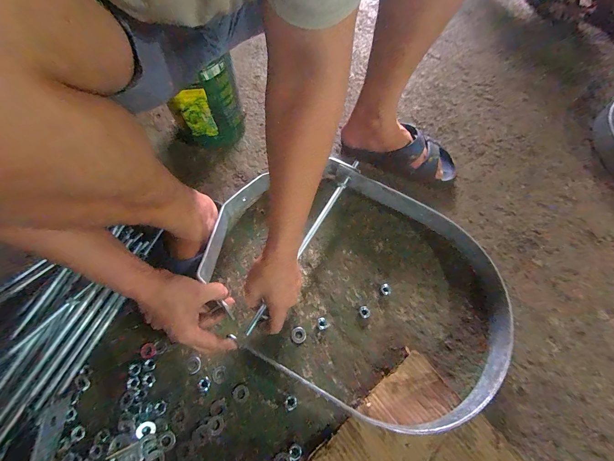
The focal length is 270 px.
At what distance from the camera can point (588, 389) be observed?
0.471 metres

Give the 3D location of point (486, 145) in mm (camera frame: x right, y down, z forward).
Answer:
(450, -214, 686)

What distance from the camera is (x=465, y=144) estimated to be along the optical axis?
0.684m

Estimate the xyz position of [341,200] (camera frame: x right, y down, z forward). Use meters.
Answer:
(0.077, -0.066, 0.602)

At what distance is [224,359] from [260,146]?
47.4 centimetres

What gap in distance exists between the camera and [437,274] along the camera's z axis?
1.780 ft

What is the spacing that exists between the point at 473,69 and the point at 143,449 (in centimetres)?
115.8

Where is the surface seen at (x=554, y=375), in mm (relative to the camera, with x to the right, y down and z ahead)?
(428, 251, 473)

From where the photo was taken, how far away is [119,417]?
1.353 ft

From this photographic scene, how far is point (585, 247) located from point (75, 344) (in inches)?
39.19

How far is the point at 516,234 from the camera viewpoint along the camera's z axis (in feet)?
1.920

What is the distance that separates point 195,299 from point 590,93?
3.792 feet

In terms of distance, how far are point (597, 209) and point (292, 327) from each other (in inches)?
28.71

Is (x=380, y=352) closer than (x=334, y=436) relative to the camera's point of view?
No

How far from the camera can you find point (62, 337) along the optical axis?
17.29 inches

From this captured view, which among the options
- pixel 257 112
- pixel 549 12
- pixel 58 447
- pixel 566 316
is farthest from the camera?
pixel 549 12

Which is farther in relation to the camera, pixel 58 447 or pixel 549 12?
pixel 549 12

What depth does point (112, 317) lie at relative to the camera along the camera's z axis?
18.27 inches

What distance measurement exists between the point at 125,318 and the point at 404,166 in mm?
619

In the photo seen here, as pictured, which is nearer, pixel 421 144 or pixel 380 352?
pixel 380 352

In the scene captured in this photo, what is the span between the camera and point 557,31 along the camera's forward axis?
961 millimetres

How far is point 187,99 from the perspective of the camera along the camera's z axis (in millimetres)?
536

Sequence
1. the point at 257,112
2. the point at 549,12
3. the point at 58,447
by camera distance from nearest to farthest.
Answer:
the point at 58,447 < the point at 257,112 < the point at 549,12
